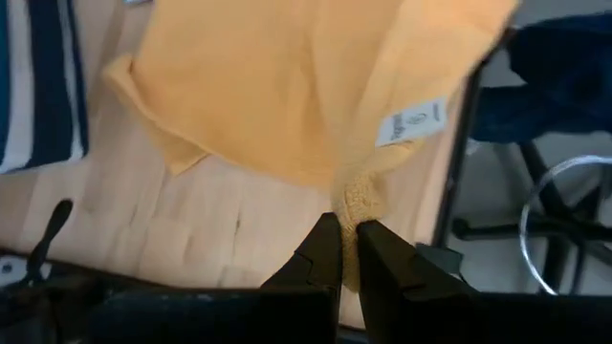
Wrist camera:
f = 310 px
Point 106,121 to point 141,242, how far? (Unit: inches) 5.6
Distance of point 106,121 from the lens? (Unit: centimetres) 34.8
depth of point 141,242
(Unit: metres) 0.343
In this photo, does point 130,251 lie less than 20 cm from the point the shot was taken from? No
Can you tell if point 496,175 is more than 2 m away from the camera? No
